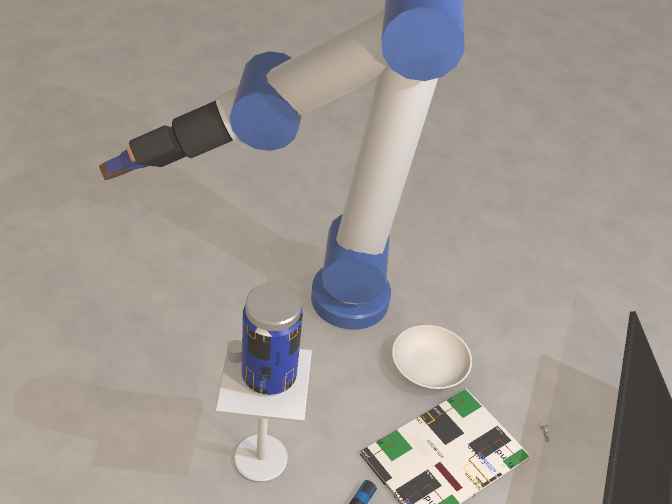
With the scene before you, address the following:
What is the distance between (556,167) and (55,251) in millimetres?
997

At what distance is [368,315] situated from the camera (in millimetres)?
1383

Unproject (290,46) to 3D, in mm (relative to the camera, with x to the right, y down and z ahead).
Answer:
(-106, -480, 1992)

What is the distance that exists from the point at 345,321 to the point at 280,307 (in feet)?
1.35

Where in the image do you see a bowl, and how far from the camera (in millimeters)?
[432,357], 1371 millimeters

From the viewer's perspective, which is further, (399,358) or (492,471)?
(399,358)

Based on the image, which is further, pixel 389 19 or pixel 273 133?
pixel 273 133

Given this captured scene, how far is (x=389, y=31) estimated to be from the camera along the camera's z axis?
1023 millimetres

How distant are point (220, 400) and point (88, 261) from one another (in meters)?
0.52

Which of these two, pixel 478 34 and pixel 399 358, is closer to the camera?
pixel 399 358

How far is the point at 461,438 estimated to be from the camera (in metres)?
1.26

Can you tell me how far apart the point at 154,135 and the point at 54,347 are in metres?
0.38

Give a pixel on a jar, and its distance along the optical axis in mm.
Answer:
[271,338], 980 mm

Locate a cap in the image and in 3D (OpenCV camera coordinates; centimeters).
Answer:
(234, 351), at (-12.9, 12.6, 108.1)

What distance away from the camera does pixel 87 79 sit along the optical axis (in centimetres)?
182.7

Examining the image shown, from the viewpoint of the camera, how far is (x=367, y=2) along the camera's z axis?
2.17 m

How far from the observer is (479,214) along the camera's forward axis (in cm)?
163.4

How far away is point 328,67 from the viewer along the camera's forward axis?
1.13 m

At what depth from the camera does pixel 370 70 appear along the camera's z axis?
43.61 inches

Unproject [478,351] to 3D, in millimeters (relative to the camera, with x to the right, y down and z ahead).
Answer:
(232, 162, 1394)
